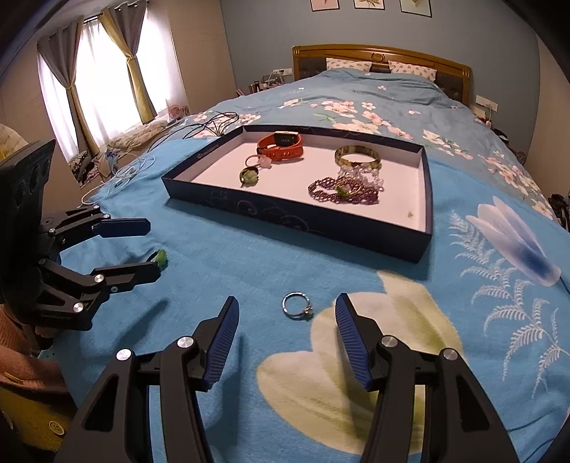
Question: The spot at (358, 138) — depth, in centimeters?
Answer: 26.8 cm from the camera.

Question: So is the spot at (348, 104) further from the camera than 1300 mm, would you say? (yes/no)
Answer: no

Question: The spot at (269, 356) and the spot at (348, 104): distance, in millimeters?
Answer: About 854 mm.

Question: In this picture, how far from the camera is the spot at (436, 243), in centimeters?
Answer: 15.9 cm or so.

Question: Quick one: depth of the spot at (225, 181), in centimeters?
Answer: About 26.2 cm from the camera.

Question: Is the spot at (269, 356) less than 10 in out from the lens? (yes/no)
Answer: yes

